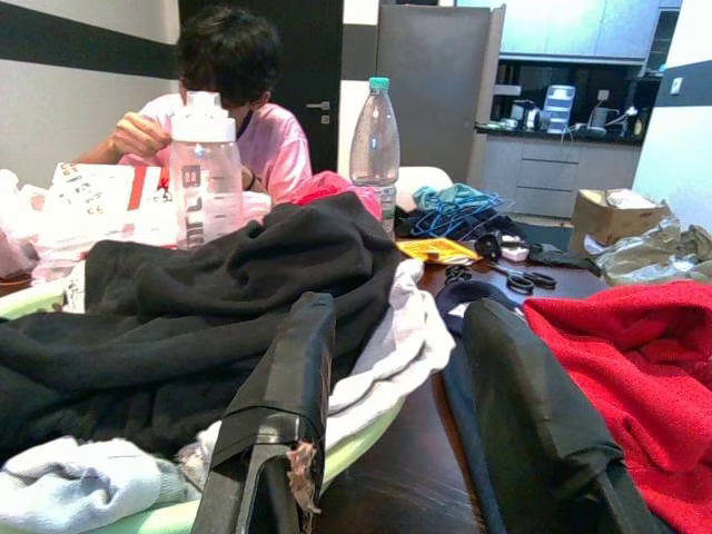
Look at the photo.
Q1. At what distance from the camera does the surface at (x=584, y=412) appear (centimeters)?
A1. 6.8 cm.

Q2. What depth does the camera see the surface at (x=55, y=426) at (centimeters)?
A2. 19.1 cm.

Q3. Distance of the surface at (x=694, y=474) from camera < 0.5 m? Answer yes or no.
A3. Yes.

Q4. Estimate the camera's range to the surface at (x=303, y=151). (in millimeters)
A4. 1028 mm.

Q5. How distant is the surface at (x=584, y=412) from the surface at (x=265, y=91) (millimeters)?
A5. 917 mm.

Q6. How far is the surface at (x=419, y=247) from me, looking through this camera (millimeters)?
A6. 800 mm.

